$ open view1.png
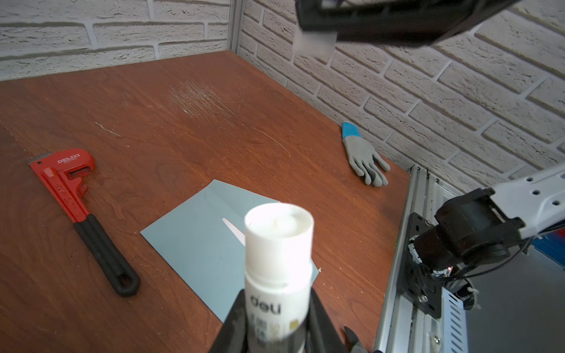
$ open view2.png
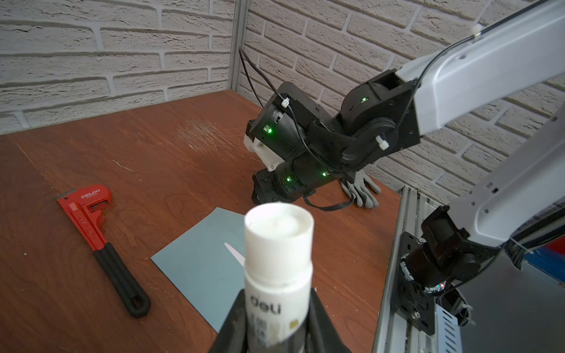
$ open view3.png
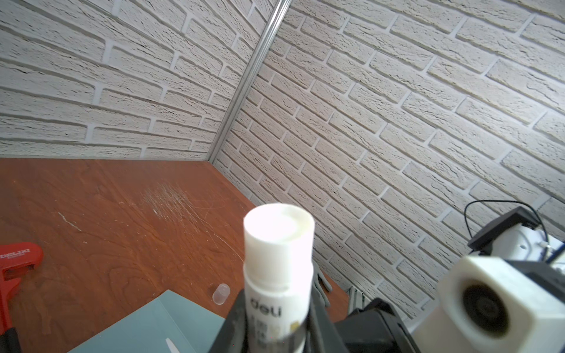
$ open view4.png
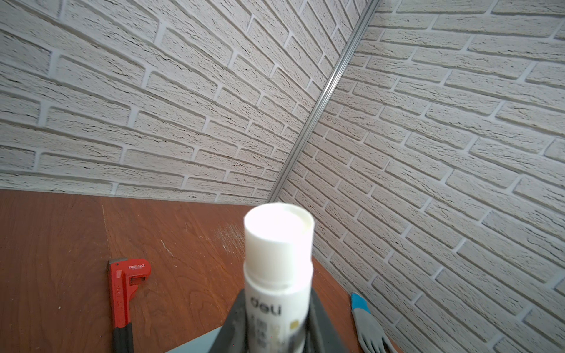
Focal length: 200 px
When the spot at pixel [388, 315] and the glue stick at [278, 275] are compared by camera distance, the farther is the spot at pixel [388, 315].
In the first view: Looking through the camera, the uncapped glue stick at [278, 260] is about 62 millimetres away.
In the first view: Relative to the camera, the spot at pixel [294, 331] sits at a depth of 71 millimetres.
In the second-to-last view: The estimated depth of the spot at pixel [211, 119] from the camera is 778 millimetres.
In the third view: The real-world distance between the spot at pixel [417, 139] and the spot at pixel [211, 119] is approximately 702 millimetres.
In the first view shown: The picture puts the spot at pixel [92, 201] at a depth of 271 millimetres.
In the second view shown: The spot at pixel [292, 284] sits 66 millimetres from the camera.
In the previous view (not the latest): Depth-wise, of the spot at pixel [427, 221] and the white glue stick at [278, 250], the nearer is the white glue stick at [278, 250].
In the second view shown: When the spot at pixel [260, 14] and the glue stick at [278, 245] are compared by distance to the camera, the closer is the glue stick at [278, 245].
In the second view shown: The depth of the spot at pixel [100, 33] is 438 millimetres.
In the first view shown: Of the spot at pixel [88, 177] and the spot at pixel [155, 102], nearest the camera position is the spot at pixel [88, 177].
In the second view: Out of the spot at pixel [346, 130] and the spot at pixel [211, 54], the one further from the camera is the spot at pixel [211, 54].
